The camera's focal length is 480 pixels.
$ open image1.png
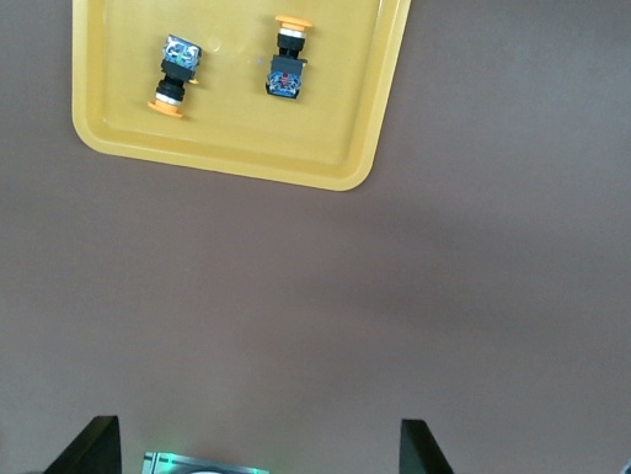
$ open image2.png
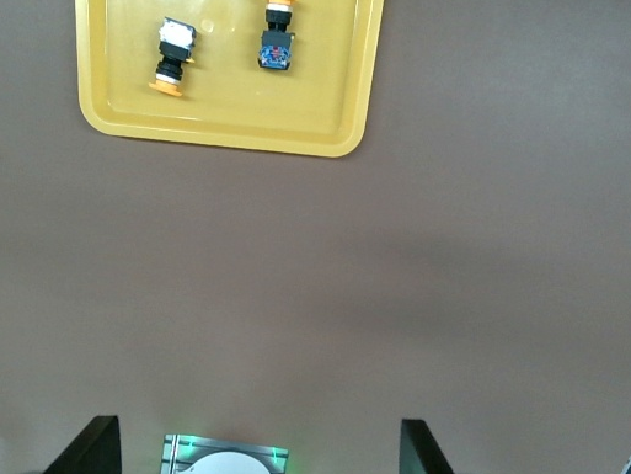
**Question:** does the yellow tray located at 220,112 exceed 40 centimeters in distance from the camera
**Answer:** Yes.

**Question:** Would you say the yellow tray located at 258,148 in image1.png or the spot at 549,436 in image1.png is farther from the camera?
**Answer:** spot at 549,436 in image1.png

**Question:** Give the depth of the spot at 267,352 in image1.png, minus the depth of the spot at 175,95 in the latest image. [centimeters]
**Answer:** 9.7

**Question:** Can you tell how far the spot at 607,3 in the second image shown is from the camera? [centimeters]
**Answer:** 59.0

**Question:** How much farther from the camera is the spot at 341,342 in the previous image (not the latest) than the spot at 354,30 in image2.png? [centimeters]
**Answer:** 9.4

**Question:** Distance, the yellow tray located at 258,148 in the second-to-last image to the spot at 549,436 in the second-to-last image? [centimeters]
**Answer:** 64.5

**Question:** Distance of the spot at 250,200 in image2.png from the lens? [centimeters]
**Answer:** 62.3

